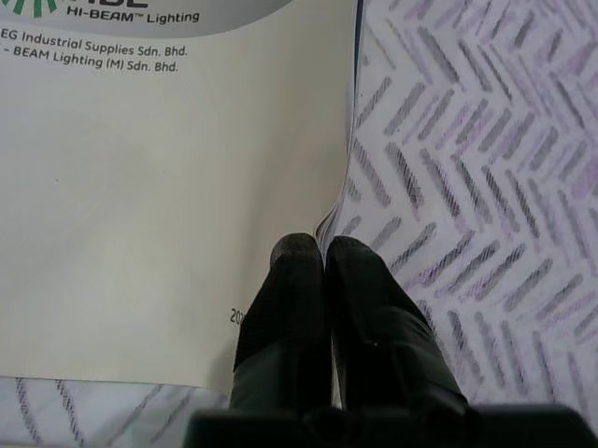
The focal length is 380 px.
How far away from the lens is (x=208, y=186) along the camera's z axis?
0.14 metres

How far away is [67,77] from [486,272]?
183 millimetres

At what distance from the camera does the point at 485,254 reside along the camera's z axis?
0.522 feet

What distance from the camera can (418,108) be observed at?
0.553 feet

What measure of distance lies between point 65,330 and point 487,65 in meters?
0.21

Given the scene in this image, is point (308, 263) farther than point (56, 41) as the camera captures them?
No

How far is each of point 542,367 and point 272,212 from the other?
12.7 cm

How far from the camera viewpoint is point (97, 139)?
13.9 cm

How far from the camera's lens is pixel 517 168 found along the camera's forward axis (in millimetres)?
171

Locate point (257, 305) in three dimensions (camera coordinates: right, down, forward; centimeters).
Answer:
(-0.8, 1.7, 7.5)

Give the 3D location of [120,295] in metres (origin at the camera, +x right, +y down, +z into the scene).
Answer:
(-0.060, 0.025, 0.127)

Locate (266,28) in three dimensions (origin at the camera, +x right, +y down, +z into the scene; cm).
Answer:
(-1.3, -8.0, 15.6)

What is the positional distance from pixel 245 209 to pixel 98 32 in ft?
0.31

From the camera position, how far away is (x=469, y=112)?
173 mm

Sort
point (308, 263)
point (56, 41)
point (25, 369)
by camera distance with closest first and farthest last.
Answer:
point (308, 263) < point (25, 369) < point (56, 41)

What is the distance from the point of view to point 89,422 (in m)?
0.12

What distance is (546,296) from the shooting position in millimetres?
161

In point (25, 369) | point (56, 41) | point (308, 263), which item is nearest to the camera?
point (308, 263)

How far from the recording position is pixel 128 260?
0.427 feet

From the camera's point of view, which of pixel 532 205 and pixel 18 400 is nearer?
pixel 18 400

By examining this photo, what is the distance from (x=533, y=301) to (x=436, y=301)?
4.4 cm

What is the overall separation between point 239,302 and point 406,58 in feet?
0.43

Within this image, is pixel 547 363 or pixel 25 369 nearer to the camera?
pixel 25 369
